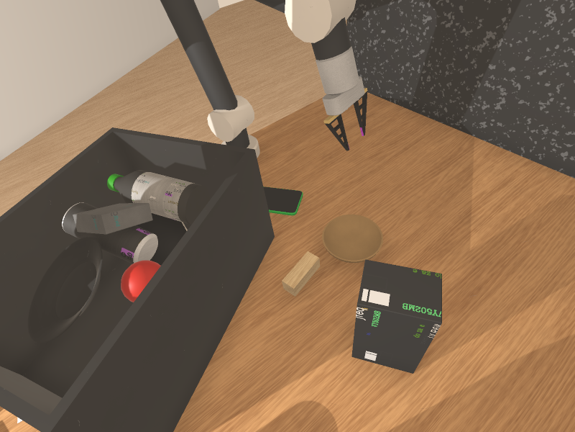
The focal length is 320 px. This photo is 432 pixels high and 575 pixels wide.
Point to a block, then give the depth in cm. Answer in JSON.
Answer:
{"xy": [301, 273], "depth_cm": 56.6}

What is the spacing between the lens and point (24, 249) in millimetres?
490

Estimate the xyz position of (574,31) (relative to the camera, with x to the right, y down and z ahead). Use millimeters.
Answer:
(503, -323, 562)

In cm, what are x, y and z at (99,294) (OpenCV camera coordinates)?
(-35.9, 15.0, 61.3)

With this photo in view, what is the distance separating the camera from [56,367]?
1.729 feet

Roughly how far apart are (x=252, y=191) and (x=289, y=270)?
0.174m

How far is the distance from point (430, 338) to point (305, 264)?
0.253 m

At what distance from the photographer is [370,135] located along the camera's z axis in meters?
0.866

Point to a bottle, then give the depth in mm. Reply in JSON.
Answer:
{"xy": [162, 194], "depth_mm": 504}

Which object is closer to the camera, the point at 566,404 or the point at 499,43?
the point at 566,404

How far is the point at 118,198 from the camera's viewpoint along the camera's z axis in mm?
634

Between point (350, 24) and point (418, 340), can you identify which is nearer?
point (418, 340)

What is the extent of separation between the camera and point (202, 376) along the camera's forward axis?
49.6 cm

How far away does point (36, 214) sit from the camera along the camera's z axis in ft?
1.629

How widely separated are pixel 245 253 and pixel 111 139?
328 millimetres

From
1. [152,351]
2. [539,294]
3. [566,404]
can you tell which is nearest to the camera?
[152,351]

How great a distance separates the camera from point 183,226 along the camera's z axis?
54.5 centimetres

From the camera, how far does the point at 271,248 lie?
0.647m

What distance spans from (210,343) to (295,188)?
393 millimetres

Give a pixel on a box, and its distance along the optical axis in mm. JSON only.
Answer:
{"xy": [113, 217], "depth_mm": 440}
